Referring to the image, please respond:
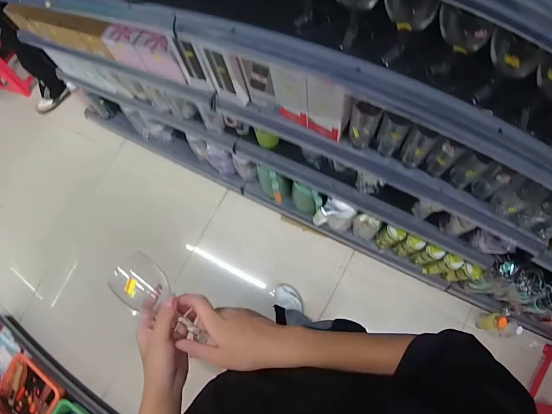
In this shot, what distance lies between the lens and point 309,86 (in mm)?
641

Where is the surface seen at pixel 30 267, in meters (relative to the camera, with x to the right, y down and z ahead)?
(-1.346, 0.391, 1.701)

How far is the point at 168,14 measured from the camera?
55.8 cm

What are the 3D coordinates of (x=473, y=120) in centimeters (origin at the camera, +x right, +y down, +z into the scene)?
(29.5, -10.9, 46.6)

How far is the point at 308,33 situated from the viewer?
0.544 m

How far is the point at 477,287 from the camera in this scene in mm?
1135

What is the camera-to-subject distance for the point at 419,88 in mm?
489

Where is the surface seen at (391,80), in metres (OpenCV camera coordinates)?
(0.174, -0.172, 0.489)

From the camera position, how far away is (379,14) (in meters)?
0.491

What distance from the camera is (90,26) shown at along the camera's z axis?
2.543ft

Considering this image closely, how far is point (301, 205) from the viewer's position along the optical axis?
132.2 centimetres

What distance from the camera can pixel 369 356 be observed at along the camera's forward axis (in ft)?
1.315
